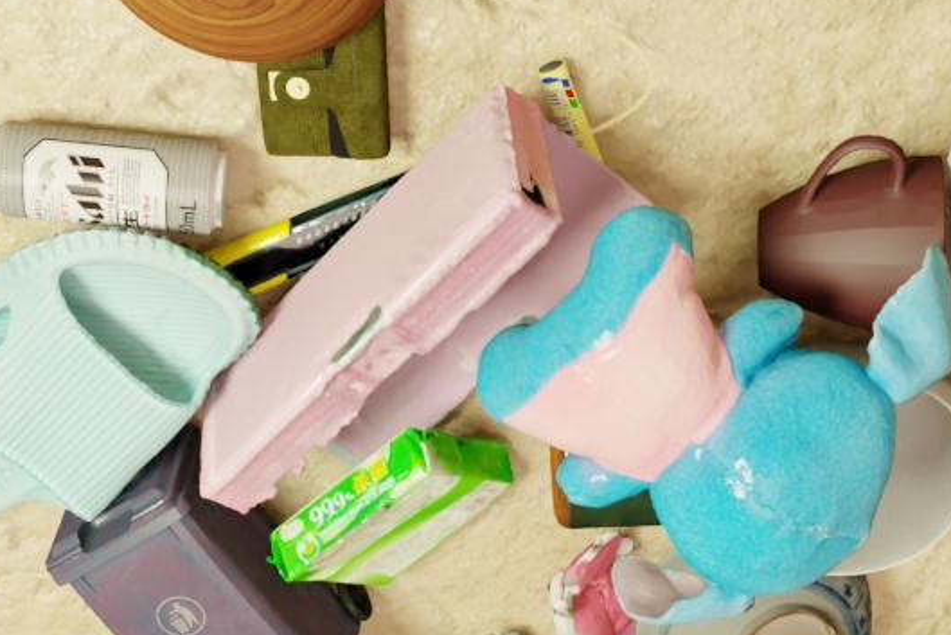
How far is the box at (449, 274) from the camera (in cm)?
79.2
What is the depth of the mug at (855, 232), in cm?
79.9
